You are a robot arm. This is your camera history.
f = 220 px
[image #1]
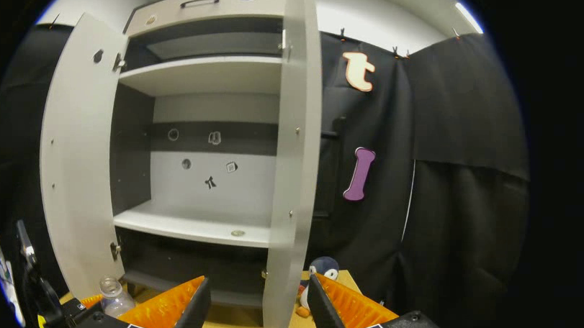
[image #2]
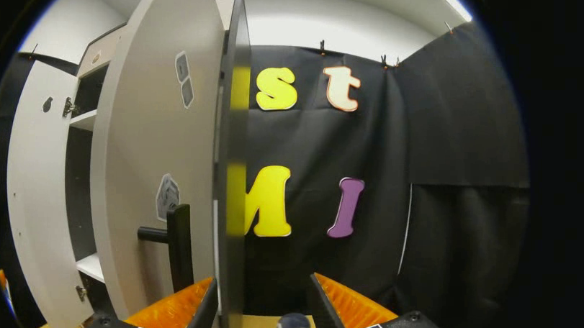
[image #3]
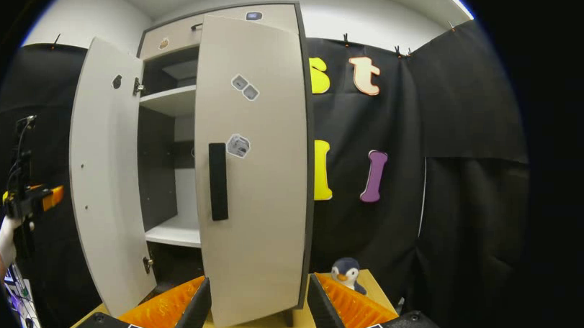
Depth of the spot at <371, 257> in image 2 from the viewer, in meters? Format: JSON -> {"estimate_m": 0.893}
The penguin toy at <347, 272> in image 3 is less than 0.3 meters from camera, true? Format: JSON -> {"estimate": false}
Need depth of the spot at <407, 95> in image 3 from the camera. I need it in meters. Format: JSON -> {"estimate_m": 1.074}
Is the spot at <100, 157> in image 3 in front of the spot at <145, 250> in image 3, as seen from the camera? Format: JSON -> {"estimate": true}
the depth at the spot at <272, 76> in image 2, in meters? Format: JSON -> {"estimate_m": 0.905}
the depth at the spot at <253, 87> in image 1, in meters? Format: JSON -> {"estimate_m": 0.611}
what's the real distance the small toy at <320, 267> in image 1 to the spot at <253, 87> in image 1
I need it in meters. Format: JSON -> {"estimate_m": 0.632}
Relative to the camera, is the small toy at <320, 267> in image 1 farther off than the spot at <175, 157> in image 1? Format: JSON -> {"estimate": false}
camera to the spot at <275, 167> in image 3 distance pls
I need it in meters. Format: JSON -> {"estimate_m": 0.448}
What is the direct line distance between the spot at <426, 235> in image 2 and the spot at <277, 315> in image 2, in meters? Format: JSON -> {"estimate_m": 0.838}
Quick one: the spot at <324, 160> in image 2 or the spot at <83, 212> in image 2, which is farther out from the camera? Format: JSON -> {"estimate": "spot at <324, 160> in image 2"}
